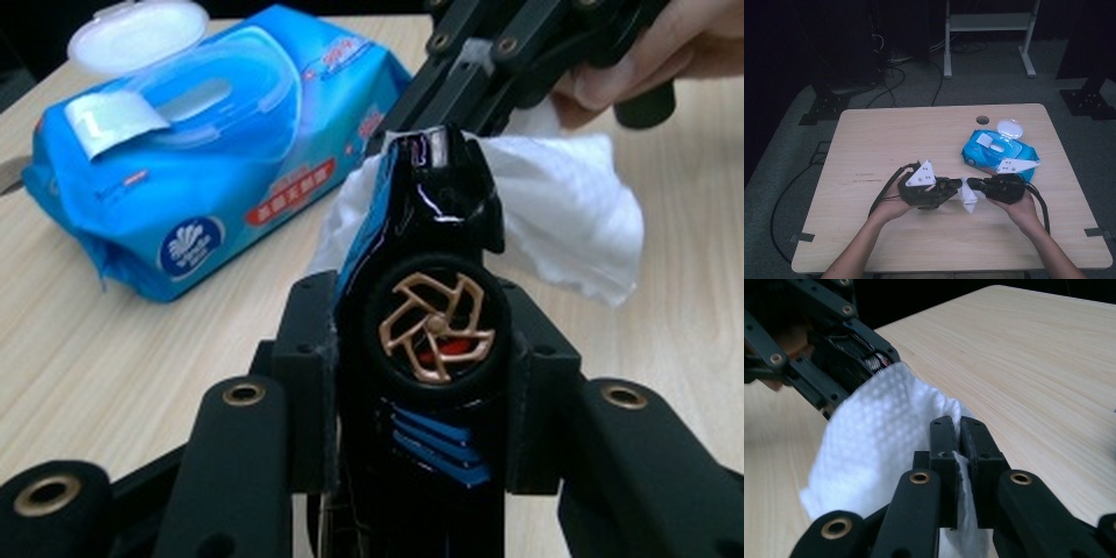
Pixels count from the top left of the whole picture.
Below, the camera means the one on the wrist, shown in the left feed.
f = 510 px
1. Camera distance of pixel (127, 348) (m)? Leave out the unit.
0.248
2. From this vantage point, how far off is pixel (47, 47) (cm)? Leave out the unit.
116.3
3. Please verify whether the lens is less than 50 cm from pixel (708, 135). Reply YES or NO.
YES
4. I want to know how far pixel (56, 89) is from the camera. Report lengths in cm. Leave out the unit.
44.7
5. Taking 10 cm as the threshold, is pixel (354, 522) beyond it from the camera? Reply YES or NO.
NO
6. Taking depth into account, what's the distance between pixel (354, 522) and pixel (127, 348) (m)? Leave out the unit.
0.202
